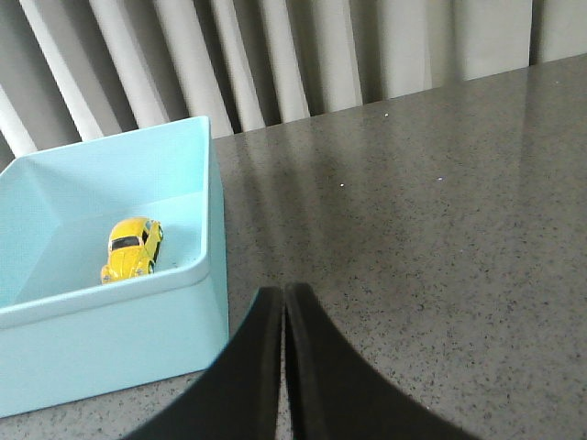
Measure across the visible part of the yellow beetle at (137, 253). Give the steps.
Real size: about 4.7 cm
Endpoints: (109, 247), (156, 258)
Size in pixels = sqrt((156 - 109)^2 + (258 - 247)^2) = 48 px
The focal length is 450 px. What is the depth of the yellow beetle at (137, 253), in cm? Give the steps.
Distance from the camera = focal length * real size / size in pixels = 450 * 4.7 / 48 = 44.1 cm
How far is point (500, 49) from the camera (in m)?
0.746
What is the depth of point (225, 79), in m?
0.750
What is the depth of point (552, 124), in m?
0.579
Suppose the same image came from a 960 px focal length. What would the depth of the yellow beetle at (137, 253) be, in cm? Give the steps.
Distance from the camera = focal length * real size / size in pixels = 960 * 4.7 / 48 = 94.0 cm
